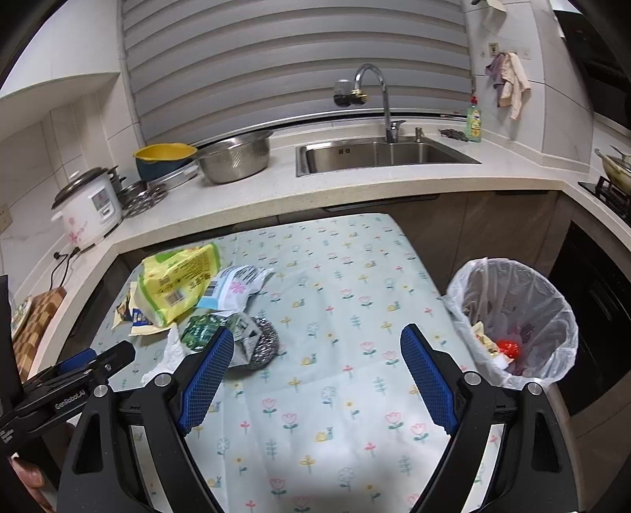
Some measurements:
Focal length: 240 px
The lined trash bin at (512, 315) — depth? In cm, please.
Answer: Close to 38.2 centimeters.
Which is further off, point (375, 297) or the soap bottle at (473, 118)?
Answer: Looks like the soap bottle at (473, 118).
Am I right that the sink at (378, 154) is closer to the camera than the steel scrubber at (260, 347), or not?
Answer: No
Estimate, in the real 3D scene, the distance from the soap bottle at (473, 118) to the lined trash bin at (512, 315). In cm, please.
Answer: The distance is about 90.0 centimeters.
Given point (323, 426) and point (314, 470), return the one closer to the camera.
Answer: point (314, 470)
